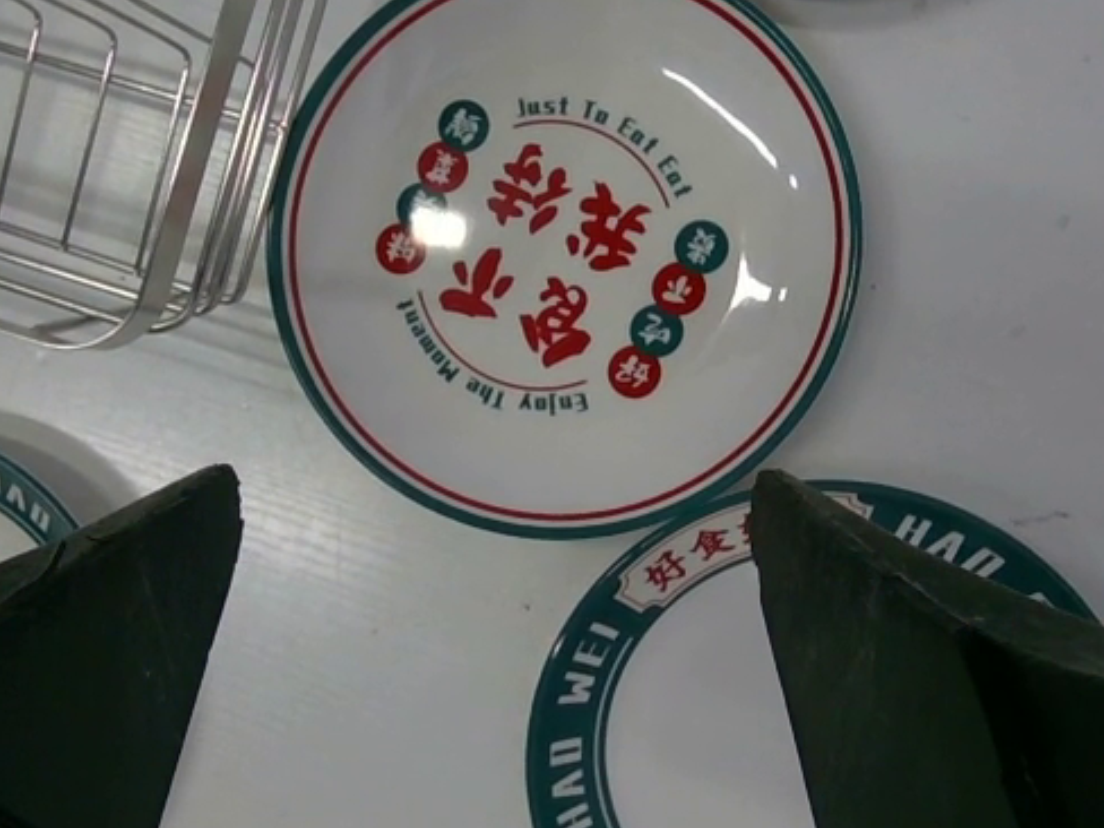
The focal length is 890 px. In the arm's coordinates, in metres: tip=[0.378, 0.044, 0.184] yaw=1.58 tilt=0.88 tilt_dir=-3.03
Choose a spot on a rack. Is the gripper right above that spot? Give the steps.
Rack: pixel (39, 105)
Where the gripper would land: (575, 426)
Error right in the picture ≈ -0.208 m
Error up in the picture ≈ 0.124 m
Picture right, in the arm's axes = (cos(yaw), sin(yaw)) = (cos(1.58), sin(1.58)) = (-0.009, 1.000)
Picture up, in the arm's axes = (-sin(yaw), cos(yaw)) = (-1.000, -0.009)
Move = error right × picture right + error up × picture up = -0.208 × (-0.009, 1.000) + 0.124 × (-1.000, -0.009) = (-0.122, -0.209) m
Goal = tip + move = (0.378, 0.044) + (-0.122, -0.209) = (0.256, -0.165) m
Distance to move = √((-0.122)² + (-0.209)²) = 0.242 m
Lined up (within 0.02 m)? 0.242 ≥ 0.02, so no
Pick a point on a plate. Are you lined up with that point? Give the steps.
Plate: pixel (566, 218)
Where the gripper would land: (575, 426)
Error right in the picture ≈ -0.002 m
Error up in the picture ≈ 0.074 m
Picture right, in the arm's axes = (cos(yaw), sin(yaw)) = (cos(1.58), sin(1.58)) = (-0.009, 1.000)
Picture up, in the arm's axes = (-sin(yaw), cos(yaw)) = (-1.000, -0.009)
Move = error right × picture right + error up × picture up = -0.002 × (-0.009, 1.000) + 0.074 × (-1.000, -0.009) = (-0.074, -0.003) m
Goal = tip + move = (0.378, 0.044) + (-0.074, -0.003) = (0.304, 0.041) m
Distance to move = √((-0.074)² + (-0.003)²) = 0.074 m
Lined up (within 0.02 m)? 0.074 ≥ 0.02, so no
